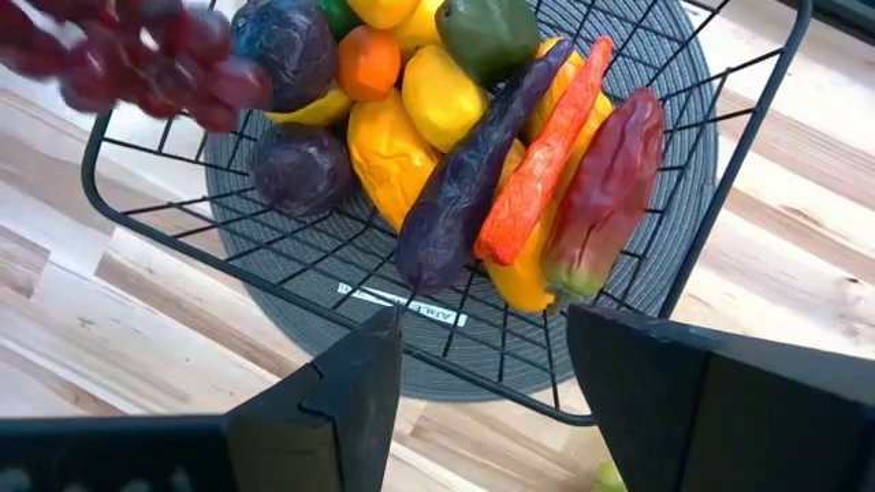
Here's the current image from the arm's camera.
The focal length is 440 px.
If the right side of the image is trimmed away right up to the gripper, is the carrot removed?

Yes.

Taking the carrot as zero, is the gripper's sideways error toward the camera's right or left?

Left.

